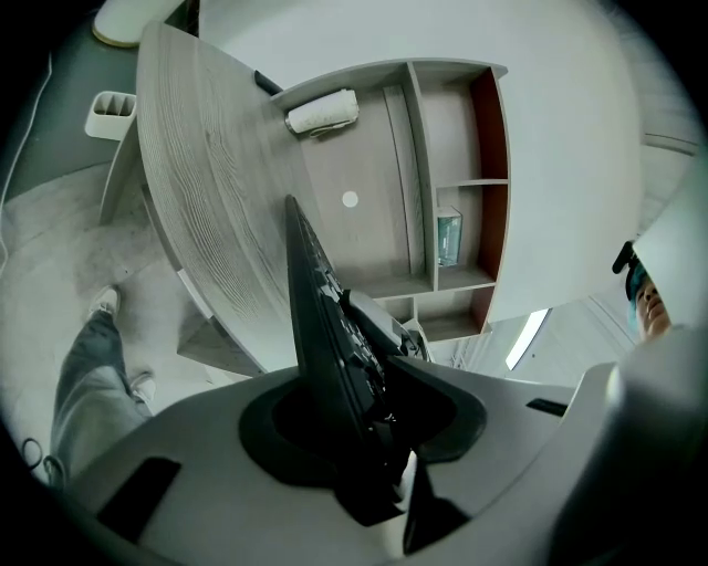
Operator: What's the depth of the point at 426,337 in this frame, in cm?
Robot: 66.3 cm.
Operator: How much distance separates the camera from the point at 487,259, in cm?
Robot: 49.3 cm.
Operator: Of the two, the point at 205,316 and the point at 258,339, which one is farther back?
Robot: The point at 205,316.
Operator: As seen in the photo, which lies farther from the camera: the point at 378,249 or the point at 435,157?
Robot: The point at 378,249.
